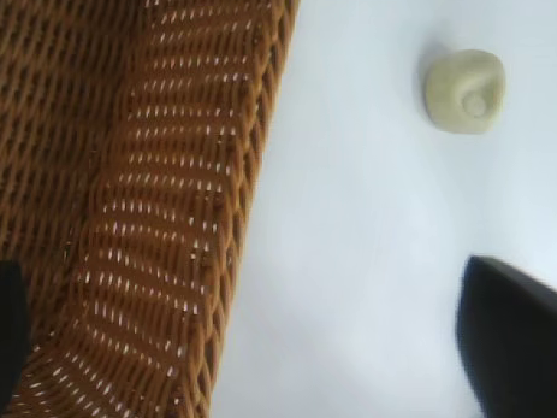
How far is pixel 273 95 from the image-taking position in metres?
0.251

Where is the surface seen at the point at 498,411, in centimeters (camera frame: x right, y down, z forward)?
(3.8, 3.5, 11.4)

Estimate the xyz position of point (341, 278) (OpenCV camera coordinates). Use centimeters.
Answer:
(4.2, 4.7, 42.6)

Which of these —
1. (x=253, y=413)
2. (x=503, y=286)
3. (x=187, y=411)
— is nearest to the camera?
(x=503, y=286)

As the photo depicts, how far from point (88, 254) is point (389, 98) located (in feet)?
0.820

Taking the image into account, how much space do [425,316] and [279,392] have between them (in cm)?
15.1

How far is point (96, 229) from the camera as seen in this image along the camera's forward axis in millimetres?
285

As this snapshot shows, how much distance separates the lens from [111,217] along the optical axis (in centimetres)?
28.2

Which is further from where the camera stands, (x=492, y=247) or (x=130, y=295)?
(x=492, y=247)

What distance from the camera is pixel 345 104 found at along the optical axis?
41.5cm

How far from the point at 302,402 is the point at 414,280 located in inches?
5.18

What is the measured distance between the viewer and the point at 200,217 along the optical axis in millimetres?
250

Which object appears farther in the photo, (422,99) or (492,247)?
(492,247)

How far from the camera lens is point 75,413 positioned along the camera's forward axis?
0.830 ft

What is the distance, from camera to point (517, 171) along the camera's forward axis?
56.5 cm

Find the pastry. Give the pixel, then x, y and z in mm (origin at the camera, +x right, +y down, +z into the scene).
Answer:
(466, 88), at (133, -86, 446)

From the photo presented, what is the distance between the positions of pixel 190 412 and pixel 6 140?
137 mm

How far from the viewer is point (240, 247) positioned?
0.245 meters
